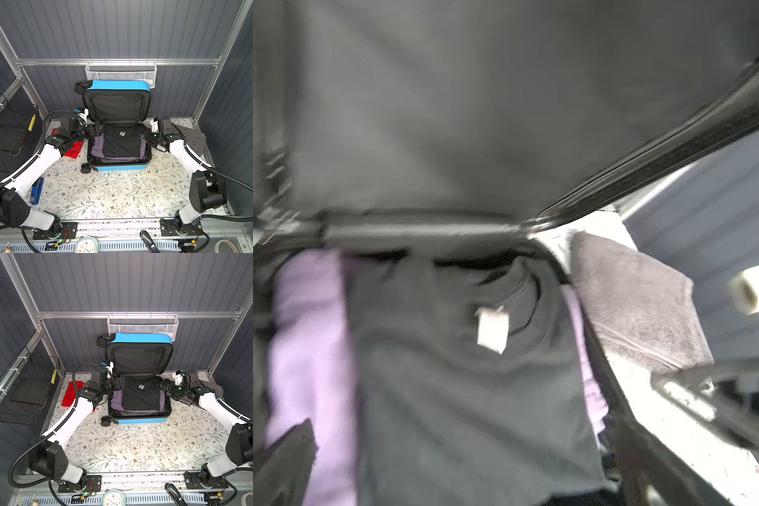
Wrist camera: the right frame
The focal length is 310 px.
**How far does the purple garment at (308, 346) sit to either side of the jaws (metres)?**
left 0.118 m

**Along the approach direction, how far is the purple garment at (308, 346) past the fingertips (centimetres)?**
roughly 13.0 cm

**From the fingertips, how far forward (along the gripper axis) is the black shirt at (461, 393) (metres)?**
roughly 0.137 m

